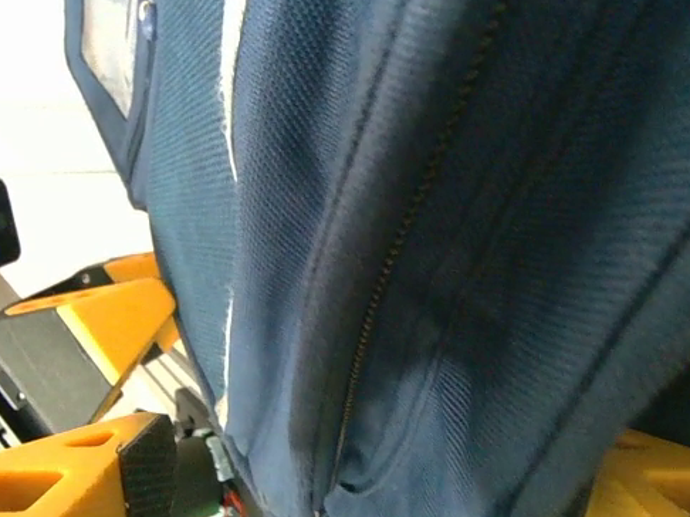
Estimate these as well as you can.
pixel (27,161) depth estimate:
24.4 in.
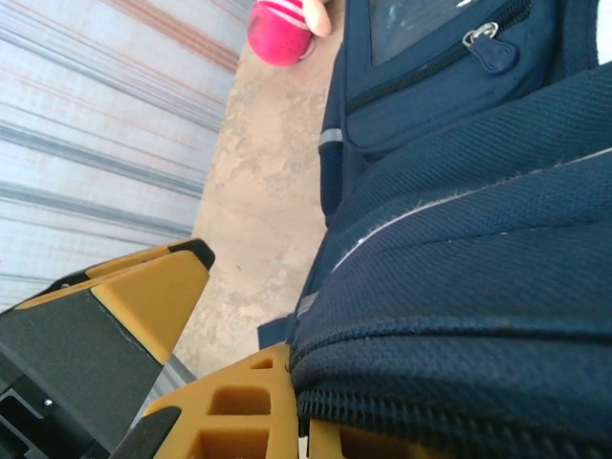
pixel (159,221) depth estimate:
23.6 in.
